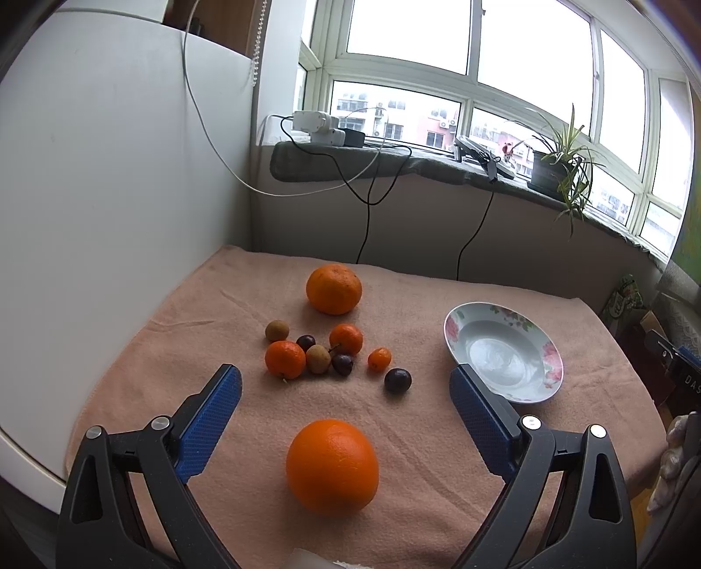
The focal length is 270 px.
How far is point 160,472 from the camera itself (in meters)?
0.04

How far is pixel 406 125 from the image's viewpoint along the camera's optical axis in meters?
1.11

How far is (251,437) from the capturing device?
19.5 cm

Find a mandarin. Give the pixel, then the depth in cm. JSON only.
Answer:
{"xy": [285, 359], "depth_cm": 24.5}

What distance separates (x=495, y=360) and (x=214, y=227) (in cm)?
48.9

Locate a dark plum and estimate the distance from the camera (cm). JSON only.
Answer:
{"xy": [397, 380], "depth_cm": 25.0}

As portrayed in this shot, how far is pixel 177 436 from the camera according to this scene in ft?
0.20

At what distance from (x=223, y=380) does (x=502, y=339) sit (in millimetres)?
356

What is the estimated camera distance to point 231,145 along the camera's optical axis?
0.42 m

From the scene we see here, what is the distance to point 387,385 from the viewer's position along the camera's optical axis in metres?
0.25

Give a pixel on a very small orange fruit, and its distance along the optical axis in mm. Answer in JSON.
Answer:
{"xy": [378, 359], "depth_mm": 274}

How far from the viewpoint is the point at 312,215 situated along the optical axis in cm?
56.6

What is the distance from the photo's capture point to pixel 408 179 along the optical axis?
508 millimetres

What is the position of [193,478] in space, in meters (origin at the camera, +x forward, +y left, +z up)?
(0.150, 0.121, -0.149)

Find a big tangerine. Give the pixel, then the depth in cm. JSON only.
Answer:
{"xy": [334, 289], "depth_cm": 32.9}

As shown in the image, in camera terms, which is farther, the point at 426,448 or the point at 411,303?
the point at 411,303

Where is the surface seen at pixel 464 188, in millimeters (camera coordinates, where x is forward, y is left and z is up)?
(505, -253, 219)

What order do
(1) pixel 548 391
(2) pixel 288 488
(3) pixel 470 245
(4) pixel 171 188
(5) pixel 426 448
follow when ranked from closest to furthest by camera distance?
(2) pixel 288 488 < (5) pixel 426 448 < (1) pixel 548 391 < (4) pixel 171 188 < (3) pixel 470 245

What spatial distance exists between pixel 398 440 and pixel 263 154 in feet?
1.87

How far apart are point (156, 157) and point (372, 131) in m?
1.16

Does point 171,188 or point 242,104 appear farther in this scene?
point 242,104

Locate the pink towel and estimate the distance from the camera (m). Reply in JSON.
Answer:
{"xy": [415, 438], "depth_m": 0.210}

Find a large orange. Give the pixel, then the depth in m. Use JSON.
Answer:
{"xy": [331, 466], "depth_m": 0.138}
